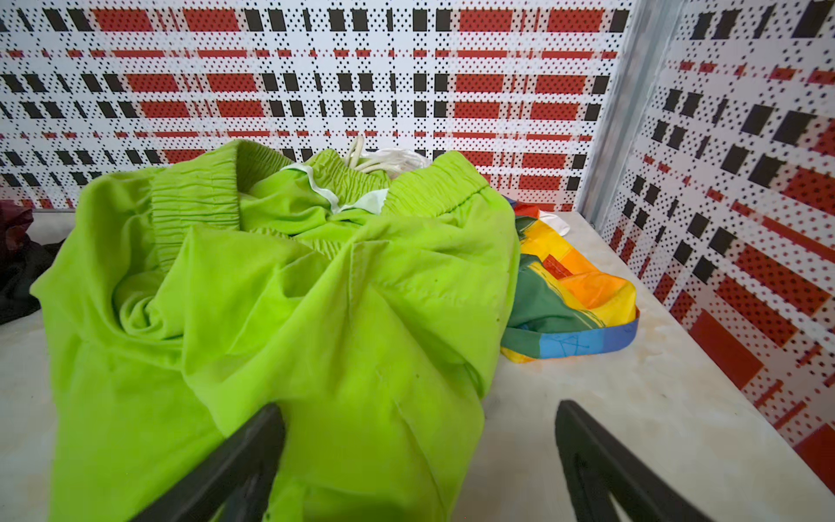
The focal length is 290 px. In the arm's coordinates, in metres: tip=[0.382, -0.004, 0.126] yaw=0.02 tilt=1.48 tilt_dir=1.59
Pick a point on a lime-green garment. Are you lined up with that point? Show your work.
Lime-green garment: at (224, 299)
Spot straight below the gripper: (418, 467)
Error right in the picture ≈ -0.080 m
Error up in the picture ≈ 0.040 m
Picture right, in the arm's axes = (cos(yaw), sin(yaw)) = (cos(0.02), sin(0.02)) = (1.000, 0.020)
Picture up, in the arm's axes = (-sin(yaw), cos(yaw)) = (-0.020, 1.000)
Move = error right × picture right + error up × picture up = -0.080 × (1.000, 0.020) + 0.040 × (-0.020, 1.000) = (-0.081, 0.038) m
Target = tip + move = (0.382, -0.004) + (-0.081, 0.038) = (0.301, 0.034) m
Distance to move = √((-0.081)² + 0.038²) = 0.089 m
Lined up (within 0.02 m)? 0.089 ≥ 0.02, so no
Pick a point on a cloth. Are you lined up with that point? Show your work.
Cloth: at (575, 312)
Spot straight below the gripper: (418, 467)
Error right in the picture ≈ 0.115 m
Error up in the picture ≈ 0.106 m
Picture right, in the arm's axes = (cos(yaw), sin(yaw)) = (cos(0.02), sin(0.02)) = (1.000, 0.020)
Picture up, in the arm's axes = (-sin(yaw), cos(yaw)) = (-0.020, 1.000)
Move = error right × picture right + error up × picture up = 0.115 × (1.000, 0.020) + 0.106 × (-0.020, 1.000) = (0.113, 0.108) m
Target = tip + move = (0.382, -0.004) + (0.113, 0.108) = (0.495, 0.104) m
Distance to move = √(0.113² + 0.108²) = 0.156 m
Lined up (within 0.02 m)? 0.156 ≥ 0.02, so no
